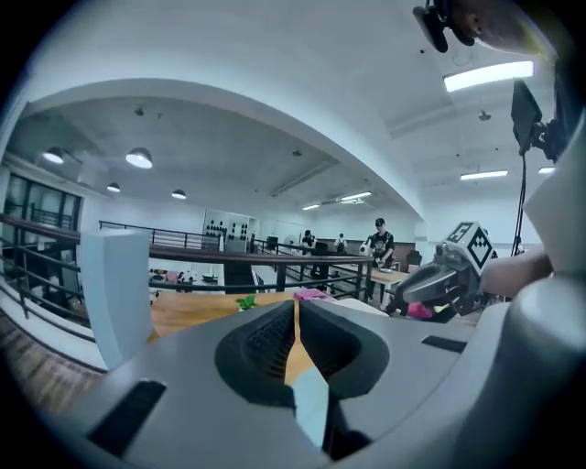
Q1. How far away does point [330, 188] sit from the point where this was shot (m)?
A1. about 5.160 m

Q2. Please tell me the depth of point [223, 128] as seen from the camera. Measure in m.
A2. about 2.455 m

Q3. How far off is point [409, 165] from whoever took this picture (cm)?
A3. about 266.5 cm

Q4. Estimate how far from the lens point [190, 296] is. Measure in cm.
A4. about 57.7 cm

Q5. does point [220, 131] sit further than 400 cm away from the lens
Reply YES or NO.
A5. NO

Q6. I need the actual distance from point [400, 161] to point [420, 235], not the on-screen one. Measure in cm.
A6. about 260.8 cm

